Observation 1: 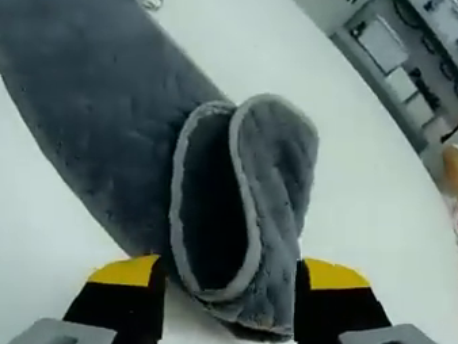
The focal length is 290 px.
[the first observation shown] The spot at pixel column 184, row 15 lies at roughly 12.3 inches from the camera.
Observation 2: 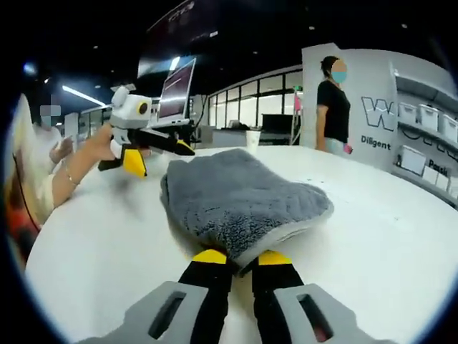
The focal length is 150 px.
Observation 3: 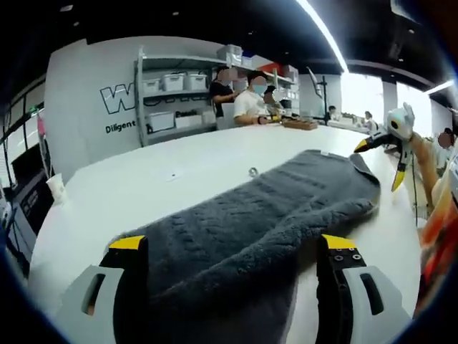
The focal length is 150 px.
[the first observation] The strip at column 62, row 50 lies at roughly 6.7 inches from the camera.
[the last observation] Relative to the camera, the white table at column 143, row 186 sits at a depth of 13.6 inches.
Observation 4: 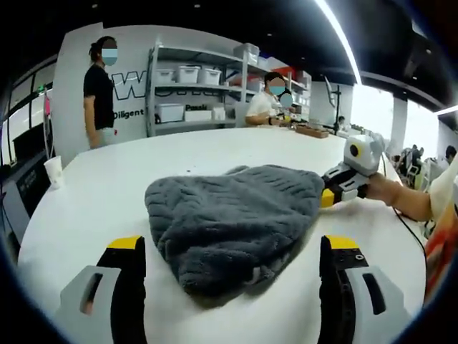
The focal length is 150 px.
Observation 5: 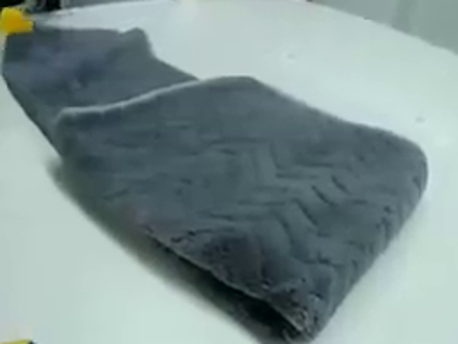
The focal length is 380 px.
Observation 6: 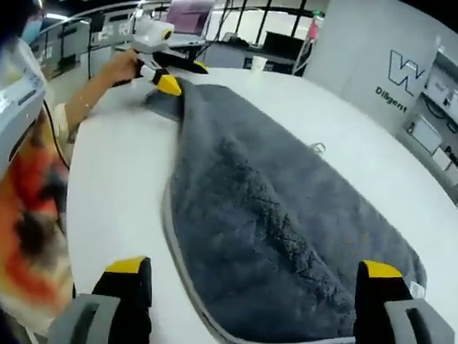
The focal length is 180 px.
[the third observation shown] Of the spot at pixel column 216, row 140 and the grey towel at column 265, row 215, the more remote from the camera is the spot at pixel column 216, row 140.
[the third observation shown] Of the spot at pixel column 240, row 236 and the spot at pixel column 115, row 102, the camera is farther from the spot at pixel column 115, row 102.
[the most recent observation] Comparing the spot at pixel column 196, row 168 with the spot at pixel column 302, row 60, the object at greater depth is the spot at pixel column 302, row 60.
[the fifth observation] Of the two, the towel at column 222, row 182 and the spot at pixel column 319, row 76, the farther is the spot at pixel column 319, row 76.
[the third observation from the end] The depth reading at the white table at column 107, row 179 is 11.8 inches.
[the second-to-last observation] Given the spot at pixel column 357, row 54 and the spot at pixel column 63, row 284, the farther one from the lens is the spot at pixel column 357, row 54.
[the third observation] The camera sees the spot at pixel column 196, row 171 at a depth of 16.4 inches.
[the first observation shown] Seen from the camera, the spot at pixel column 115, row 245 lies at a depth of 5.6 inches.
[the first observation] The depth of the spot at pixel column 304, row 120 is 8.7 inches.
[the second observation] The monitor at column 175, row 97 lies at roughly 20.3 inches from the camera.
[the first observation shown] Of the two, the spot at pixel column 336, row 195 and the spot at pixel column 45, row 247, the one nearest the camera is the spot at pixel column 45, row 247.
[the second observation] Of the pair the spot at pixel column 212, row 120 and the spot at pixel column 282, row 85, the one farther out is the spot at pixel column 212, row 120.
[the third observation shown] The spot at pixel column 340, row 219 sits 5.6 inches from the camera.
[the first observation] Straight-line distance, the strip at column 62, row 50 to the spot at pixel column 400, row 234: 20.0 inches.
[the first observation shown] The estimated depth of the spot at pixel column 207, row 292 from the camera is 5.3 inches.
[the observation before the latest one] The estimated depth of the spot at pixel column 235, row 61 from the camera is 18.6 inches.
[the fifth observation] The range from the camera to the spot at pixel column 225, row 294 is 7.0 inches.
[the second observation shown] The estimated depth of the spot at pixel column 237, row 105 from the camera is 192.3 inches.
